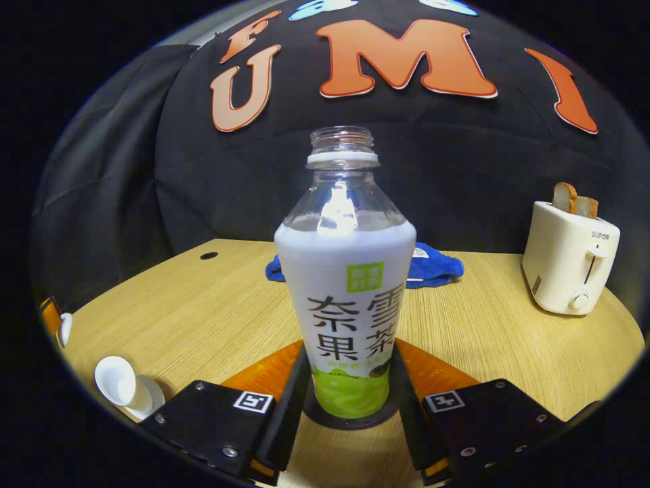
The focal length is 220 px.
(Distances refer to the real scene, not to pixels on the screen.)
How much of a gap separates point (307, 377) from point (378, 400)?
56 millimetres

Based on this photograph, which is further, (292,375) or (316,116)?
(316,116)

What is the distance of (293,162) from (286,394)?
0.50 meters

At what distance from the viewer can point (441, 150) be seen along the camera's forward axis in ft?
1.12

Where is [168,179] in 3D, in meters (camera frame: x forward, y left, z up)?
(0.524, 0.497, 0.230)

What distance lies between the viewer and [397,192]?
425 mm

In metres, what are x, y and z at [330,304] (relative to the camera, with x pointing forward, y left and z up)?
(0.081, -0.002, -0.027)

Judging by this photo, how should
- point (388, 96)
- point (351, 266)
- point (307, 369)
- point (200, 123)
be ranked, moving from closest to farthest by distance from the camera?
point (351, 266) → point (307, 369) → point (388, 96) → point (200, 123)

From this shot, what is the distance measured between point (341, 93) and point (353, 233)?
0.46 meters

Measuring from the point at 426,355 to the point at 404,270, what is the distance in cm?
7.3

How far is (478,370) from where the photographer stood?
14.9 centimetres

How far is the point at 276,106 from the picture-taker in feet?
1.35

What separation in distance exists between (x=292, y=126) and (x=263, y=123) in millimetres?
82

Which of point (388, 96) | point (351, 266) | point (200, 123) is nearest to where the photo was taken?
point (351, 266)

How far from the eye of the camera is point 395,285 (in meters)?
0.08

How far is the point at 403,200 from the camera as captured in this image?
0.43 metres

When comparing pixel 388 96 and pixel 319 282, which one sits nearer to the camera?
pixel 319 282

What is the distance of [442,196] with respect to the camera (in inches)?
15.20

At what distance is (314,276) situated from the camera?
7.8cm

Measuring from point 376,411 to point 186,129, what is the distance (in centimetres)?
79.7

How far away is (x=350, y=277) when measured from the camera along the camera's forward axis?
75 mm

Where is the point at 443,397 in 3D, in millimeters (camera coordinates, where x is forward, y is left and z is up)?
(57, -46, -72)

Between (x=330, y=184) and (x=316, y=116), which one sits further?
(x=316, y=116)
